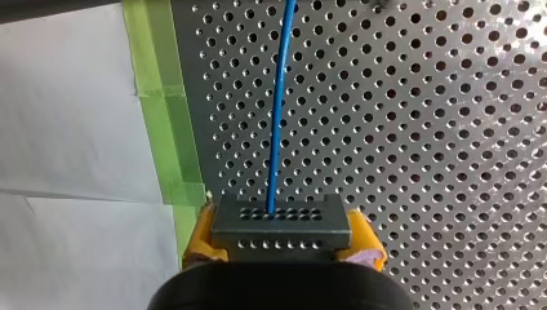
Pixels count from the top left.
The distance between the lens and pixel column 115, row 36 is 38.3 centimetres.
The distance between the lens and pixel column 258, row 83 is 37.1 centimetres.
Pixel column 458, row 206 and pixel column 34, row 184 sit about 48.0 centimetres from each other.
Looking through the camera, pixel column 350, row 100 is about 35.4 centimetres away.
